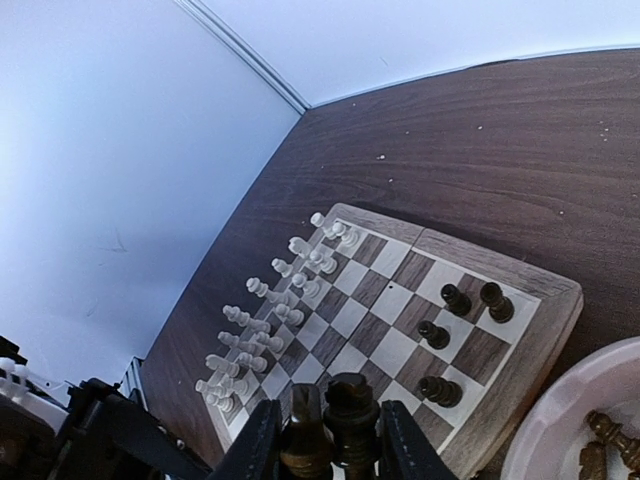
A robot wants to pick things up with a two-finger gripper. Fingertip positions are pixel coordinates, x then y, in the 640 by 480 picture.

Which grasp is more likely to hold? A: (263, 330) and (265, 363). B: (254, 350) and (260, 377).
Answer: B

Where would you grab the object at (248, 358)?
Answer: [[257, 350], [257, 377]]

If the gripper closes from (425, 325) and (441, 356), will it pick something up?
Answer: Yes

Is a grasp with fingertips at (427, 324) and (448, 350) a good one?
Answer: Yes

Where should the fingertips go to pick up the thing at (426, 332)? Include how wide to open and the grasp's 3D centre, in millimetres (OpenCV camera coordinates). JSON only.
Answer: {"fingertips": [[426, 319], [449, 356]], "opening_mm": 35, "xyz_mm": [75, 67, 211]}

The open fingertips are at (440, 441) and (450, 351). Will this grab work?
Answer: Yes

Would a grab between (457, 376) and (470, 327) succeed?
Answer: No

